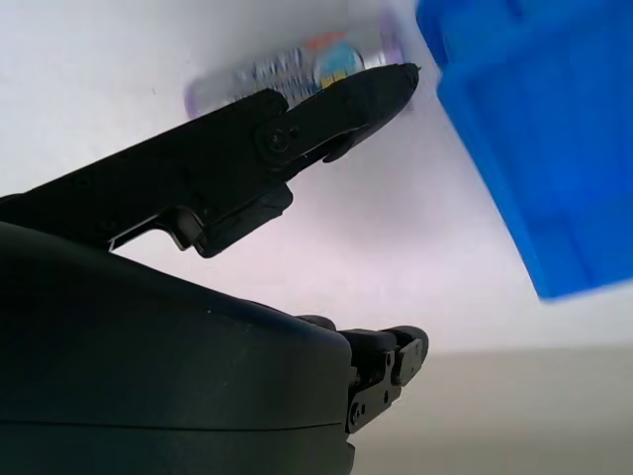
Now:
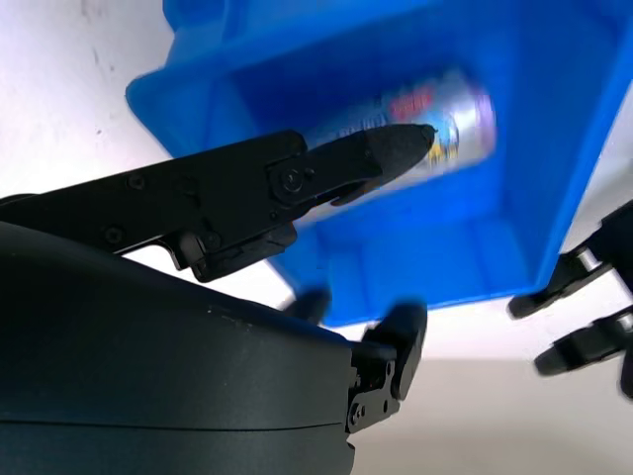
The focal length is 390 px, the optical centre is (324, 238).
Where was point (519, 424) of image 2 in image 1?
out of view
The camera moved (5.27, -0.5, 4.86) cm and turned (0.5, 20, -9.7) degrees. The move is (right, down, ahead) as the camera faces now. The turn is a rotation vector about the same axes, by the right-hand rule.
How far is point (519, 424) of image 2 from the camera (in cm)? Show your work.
In image 1: out of view, so can't triangulate
Depth by eye ≈ 62.2 cm
